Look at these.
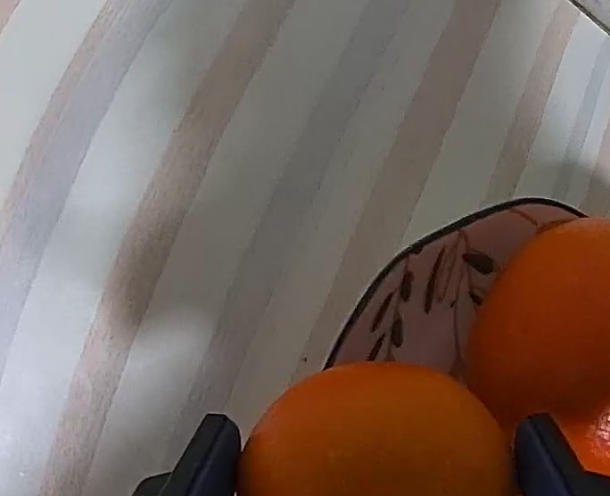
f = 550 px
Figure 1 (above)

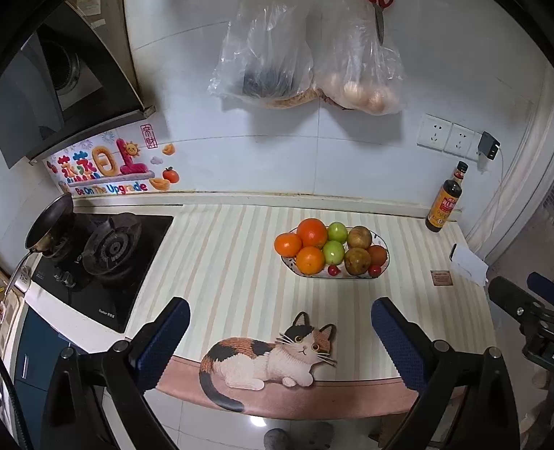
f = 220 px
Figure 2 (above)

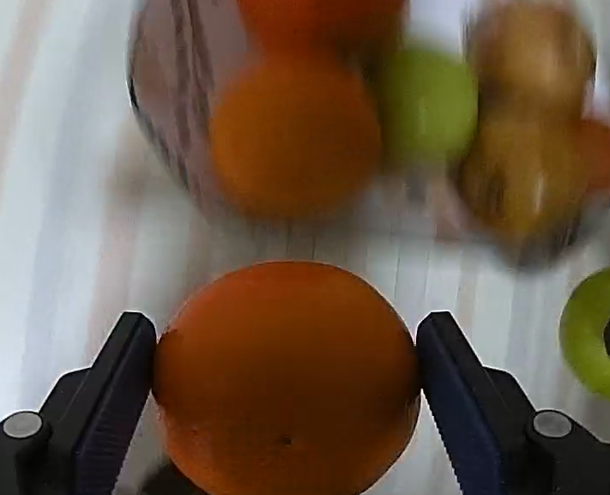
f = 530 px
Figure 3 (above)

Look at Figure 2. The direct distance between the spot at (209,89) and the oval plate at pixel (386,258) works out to 514 mm.
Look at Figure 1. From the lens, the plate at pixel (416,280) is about 150 mm away.
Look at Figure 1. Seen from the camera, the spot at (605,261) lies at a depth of 122 mm.
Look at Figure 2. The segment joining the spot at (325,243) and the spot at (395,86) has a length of 373 mm.
